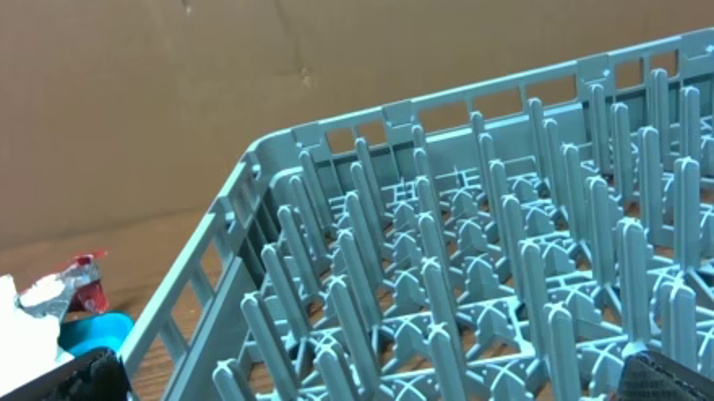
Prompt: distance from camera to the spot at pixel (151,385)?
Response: 402 mm

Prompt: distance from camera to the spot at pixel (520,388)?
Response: 275 mm

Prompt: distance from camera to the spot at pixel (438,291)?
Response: 312 mm

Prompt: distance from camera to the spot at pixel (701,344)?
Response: 268 mm

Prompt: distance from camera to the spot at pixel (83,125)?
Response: 649 mm

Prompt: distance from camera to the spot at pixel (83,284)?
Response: 455 mm

